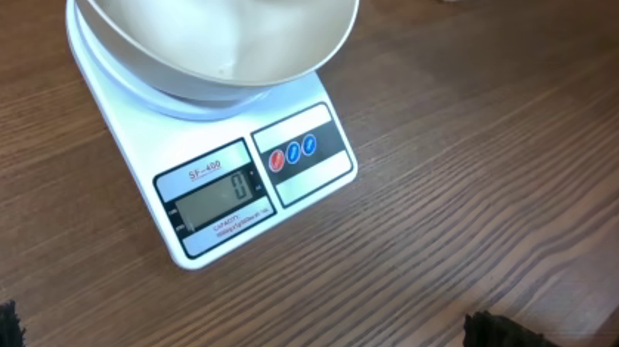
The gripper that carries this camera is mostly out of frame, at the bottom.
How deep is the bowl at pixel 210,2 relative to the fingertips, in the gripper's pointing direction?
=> Roughly 25.0 centimetres.
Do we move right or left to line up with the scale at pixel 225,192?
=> Should be left.
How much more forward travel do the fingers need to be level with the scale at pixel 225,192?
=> 19.3 centimetres along the approach axis.
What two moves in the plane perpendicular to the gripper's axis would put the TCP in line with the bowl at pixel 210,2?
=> The gripper should go 2.8 centimetres to the left and 3.1 centimetres up.
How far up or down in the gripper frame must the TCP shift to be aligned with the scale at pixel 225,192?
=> It's 7.6 centimetres down.
